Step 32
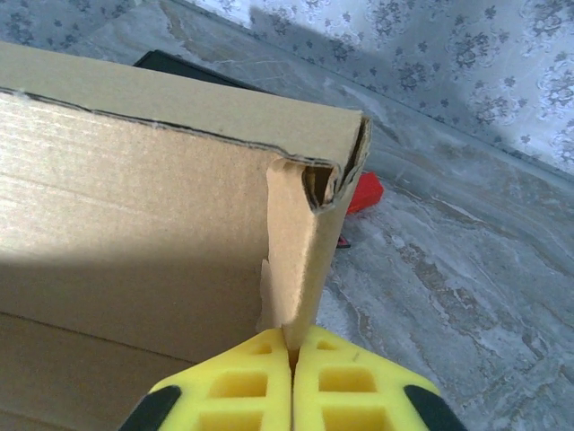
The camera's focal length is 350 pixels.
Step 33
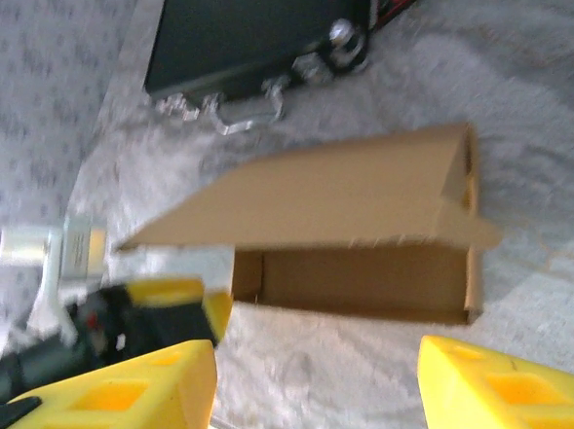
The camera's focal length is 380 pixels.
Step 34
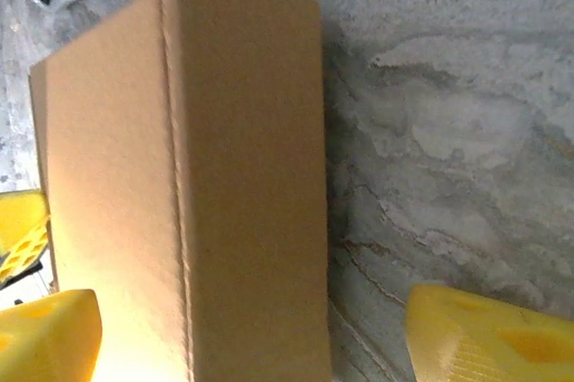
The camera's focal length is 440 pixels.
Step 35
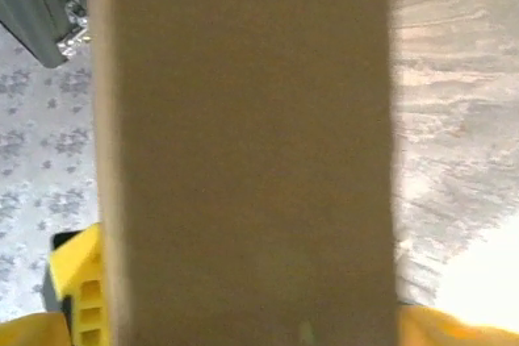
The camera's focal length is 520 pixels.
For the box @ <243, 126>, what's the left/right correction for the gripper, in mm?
2 mm to the right.
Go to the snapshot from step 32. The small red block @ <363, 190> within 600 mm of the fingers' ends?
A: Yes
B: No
A
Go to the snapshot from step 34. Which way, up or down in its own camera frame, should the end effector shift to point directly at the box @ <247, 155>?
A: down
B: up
B
